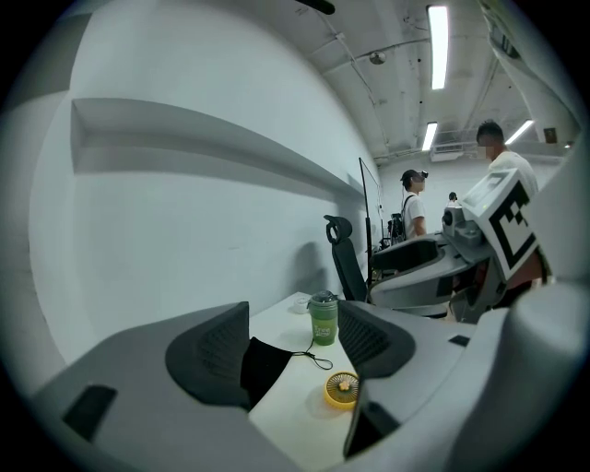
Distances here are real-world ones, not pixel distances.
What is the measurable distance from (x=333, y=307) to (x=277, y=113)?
0.81 m

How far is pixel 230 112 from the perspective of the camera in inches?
14.24

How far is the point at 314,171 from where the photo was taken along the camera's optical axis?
89.9 cm

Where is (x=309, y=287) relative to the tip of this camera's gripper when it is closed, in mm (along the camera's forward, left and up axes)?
(818, -95, -316)

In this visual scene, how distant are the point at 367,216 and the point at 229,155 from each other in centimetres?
110.1

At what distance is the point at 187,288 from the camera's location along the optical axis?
392mm

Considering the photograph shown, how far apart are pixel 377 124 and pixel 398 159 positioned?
75.00 inches

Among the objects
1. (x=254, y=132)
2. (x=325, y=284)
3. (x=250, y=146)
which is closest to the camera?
(x=254, y=132)

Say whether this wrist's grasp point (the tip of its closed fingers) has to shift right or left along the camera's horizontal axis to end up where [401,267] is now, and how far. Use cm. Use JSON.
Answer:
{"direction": "right", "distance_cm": 15.0}

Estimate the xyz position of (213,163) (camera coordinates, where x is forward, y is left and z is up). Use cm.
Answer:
(47.6, 32.2, 28.1)

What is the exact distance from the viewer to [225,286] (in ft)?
1.64

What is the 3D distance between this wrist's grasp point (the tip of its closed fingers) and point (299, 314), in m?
0.47

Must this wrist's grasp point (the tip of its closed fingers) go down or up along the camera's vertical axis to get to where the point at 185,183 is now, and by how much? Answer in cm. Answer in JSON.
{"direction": "up", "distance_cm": 22.9}

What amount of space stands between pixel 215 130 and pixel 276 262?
25.06 inches

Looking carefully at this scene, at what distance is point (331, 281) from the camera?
118.5 cm

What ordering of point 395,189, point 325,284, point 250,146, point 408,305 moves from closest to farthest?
point 408,305 < point 250,146 < point 325,284 < point 395,189

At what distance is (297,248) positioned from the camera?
84.5 centimetres

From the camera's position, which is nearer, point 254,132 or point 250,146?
point 254,132

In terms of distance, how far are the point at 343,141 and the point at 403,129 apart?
2.55m

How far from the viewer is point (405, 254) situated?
16.9 centimetres

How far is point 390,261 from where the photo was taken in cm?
18.4

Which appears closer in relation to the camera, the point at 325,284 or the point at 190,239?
the point at 190,239

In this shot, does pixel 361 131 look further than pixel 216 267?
Yes

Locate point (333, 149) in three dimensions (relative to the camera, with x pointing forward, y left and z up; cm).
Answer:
(102.1, -31.8, 69.2)

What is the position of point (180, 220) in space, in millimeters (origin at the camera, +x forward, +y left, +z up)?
(391, 383, 44)

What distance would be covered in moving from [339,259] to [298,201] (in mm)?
454

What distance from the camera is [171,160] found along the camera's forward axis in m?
0.36
